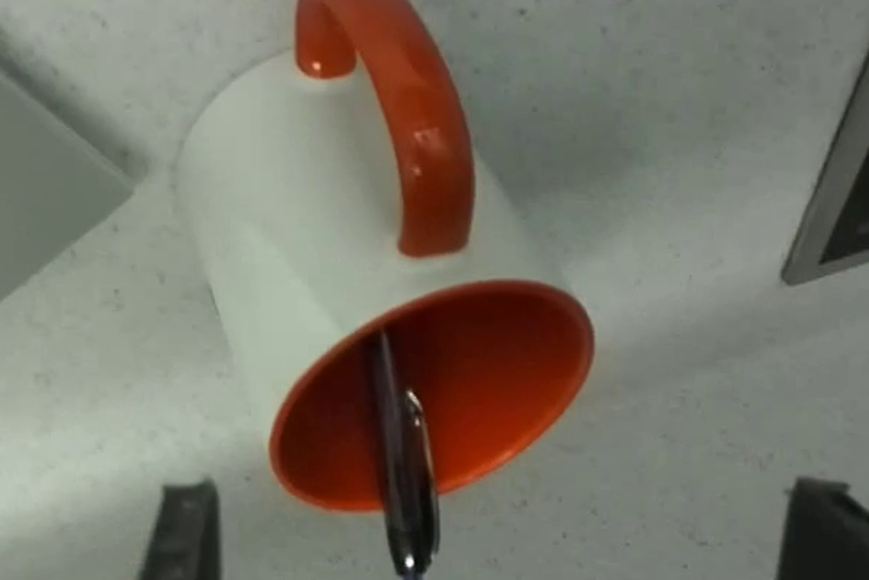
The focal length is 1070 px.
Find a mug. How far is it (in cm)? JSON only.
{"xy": [298, 201], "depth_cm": 25.2}
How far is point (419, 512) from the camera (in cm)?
27.3
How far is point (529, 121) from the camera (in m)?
0.331
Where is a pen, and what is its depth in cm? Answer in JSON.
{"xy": [409, 493], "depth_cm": 27.4}
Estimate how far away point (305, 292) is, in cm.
24.0
